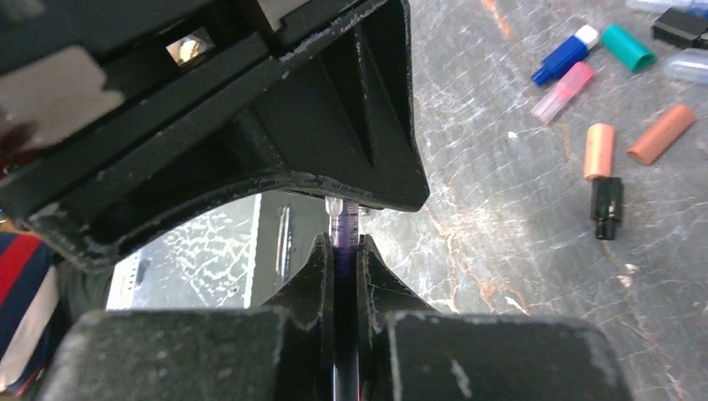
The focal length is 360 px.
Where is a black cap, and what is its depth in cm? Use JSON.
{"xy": [605, 213], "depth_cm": 19.1}
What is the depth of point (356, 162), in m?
0.11
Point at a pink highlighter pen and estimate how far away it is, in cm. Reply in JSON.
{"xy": [579, 75], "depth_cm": 21.9}
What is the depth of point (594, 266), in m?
0.20
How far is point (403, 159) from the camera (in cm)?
12.9
